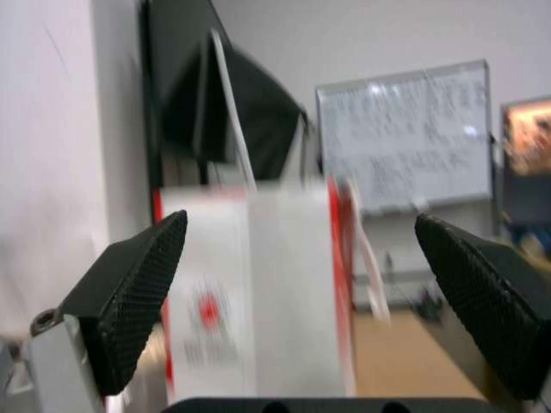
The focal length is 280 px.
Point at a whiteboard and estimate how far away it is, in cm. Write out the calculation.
Location: (406, 135)
Edges: (322, 151), (488, 128)
Apparent span = √((488 − 322)² + (151 − 128)²) = 168 px
Physical span ≈ 143.2 cm
Distance = focal length × physical span / apparent span = 280 × 143.2 / 168 = 238.7 cm
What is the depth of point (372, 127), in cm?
244.2
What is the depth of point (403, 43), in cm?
247.5
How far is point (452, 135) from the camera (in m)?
2.400
